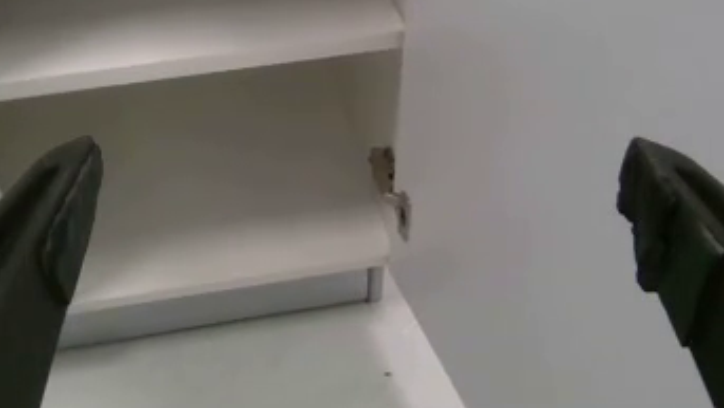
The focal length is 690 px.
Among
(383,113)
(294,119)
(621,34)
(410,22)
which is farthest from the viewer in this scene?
(294,119)

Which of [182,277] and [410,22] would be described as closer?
[410,22]

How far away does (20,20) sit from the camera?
56.7cm

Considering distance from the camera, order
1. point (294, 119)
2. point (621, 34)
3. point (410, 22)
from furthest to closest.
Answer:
point (294, 119)
point (410, 22)
point (621, 34)

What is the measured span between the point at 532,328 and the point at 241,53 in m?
0.30

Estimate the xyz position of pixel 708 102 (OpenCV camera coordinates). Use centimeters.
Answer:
(14.1, -4.2, 28.8)

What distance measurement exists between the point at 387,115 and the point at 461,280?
182 mm

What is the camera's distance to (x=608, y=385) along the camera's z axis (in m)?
0.41

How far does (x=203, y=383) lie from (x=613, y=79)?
600mm

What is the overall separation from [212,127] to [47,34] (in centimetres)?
30.4

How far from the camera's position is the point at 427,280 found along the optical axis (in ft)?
2.18

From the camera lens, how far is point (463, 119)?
0.50 meters

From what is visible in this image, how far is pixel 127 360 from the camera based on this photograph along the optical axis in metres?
0.80

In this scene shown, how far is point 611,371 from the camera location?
1.339ft

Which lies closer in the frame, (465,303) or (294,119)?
(465,303)

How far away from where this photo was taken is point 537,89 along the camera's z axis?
40.3 cm

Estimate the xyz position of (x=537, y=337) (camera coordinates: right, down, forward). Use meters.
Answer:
(0.119, 0.091, 0.484)

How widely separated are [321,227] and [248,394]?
0.21 meters

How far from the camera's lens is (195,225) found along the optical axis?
30.05 inches

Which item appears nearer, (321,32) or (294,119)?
(321,32)

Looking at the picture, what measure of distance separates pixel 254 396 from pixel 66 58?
0.43 metres

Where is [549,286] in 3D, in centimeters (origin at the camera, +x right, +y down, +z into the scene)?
(11.9, 5.2, 44.9)

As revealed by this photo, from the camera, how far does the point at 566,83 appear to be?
37.6 cm
